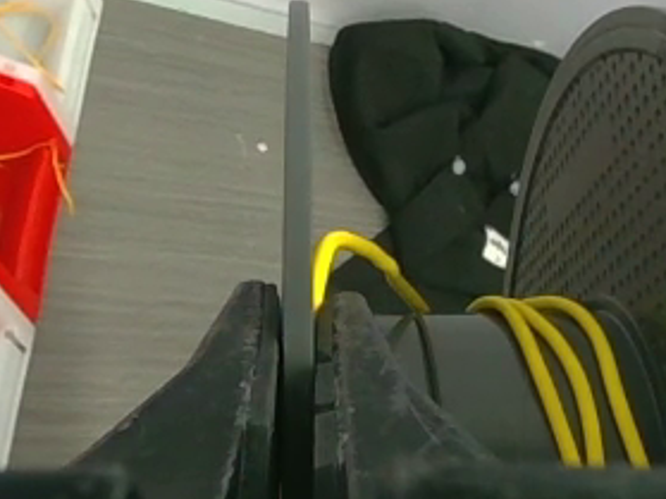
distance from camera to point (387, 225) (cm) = 79.1
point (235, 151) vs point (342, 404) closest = point (342, 404)
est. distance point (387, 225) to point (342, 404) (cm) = 69.2
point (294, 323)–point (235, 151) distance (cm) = 63.3
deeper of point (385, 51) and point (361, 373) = point (385, 51)
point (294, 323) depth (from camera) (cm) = 12.0
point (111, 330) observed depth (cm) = 63.4
